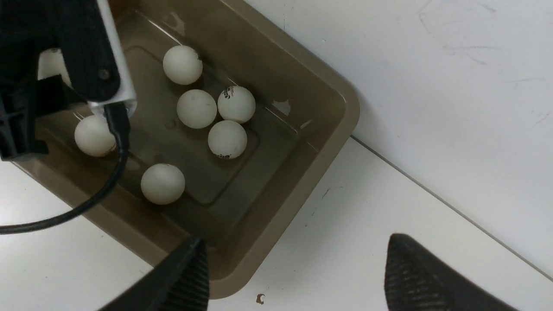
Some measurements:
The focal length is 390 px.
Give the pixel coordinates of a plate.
No plate visible
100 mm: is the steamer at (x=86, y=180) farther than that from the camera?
Not found
